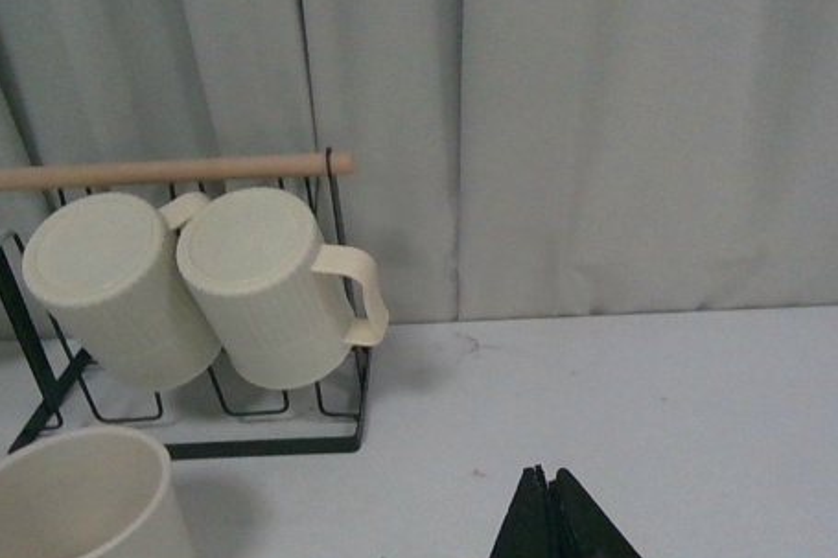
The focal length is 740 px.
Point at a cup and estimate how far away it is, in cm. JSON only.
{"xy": [70, 538], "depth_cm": 37.8}
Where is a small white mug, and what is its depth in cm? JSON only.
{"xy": [98, 262], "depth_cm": 37.8}
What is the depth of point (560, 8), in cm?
44.1
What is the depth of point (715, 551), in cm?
40.5
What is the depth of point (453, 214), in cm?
54.0
